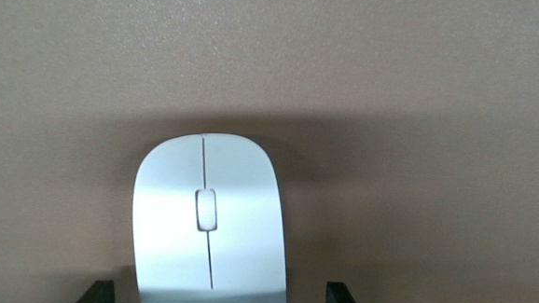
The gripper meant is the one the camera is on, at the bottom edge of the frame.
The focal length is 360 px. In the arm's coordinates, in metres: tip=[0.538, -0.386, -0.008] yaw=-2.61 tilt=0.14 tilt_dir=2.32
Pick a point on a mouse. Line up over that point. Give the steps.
Mouse: at (210, 262)
Spot straight below the gripper: (220, 290)
Error right in the image ≈ -0.003 m
Error up in the image ≈ 0.024 m
Image right, in the arm's axes = (cos(yaw), sin(yaw)) = (cos(-2.61), sin(-2.61)) = (-0.862, -0.507)
Image up, in the arm's axes = (-sin(yaw), cos(yaw)) = (0.507, -0.862)
Move = error right · image right + error up · image up = -0.003 · (-0.862, -0.507) + 0.024 · (0.507, -0.862) = (0.015, -0.019) m
Target = tip + move = (0.538, -0.386) + (0.015, -0.019) = (0.553, -0.405) m
Length of the move = √(0.015² + (-0.019)²) = 0.024 m
Lined up to begin with (within 0.02 m)? 0.024 ≥ 0.02, so no
